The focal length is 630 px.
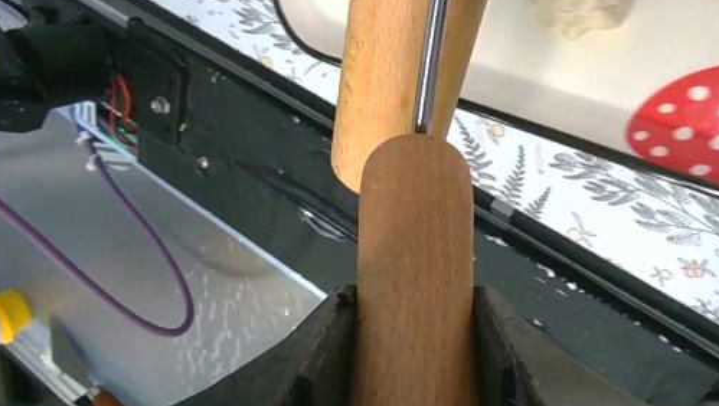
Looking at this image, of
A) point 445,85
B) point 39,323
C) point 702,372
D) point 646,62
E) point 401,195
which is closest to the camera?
point 401,195

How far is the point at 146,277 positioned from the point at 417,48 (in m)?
0.519

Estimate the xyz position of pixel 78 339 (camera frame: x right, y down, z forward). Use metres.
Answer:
(-0.336, 0.164, 0.776)

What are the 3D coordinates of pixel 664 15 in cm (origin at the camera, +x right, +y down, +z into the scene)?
(14.0, -8.6, 27.5)

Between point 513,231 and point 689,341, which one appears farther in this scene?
point 513,231

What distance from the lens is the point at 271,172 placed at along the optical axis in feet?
1.535

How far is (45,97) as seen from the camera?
47.4 cm

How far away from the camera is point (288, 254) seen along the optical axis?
485mm

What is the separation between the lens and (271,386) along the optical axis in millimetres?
86

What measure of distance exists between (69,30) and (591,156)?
0.405m

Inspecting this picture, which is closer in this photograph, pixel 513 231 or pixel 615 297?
pixel 615 297

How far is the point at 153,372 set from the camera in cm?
69.2

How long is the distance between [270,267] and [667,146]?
318 mm

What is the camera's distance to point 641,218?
31.5 cm

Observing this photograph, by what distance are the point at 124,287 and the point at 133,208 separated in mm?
117

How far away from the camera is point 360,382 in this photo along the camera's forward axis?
0.395 ft

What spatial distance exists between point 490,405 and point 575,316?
266mm

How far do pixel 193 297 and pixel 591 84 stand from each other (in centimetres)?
41.7

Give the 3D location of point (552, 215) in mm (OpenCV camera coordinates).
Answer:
(110, 7, 346)

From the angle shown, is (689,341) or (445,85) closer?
(445,85)

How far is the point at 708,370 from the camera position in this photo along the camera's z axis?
319 mm

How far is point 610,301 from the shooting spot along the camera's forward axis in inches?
13.47

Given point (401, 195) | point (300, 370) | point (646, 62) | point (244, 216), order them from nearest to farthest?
point (300, 370), point (401, 195), point (646, 62), point (244, 216)
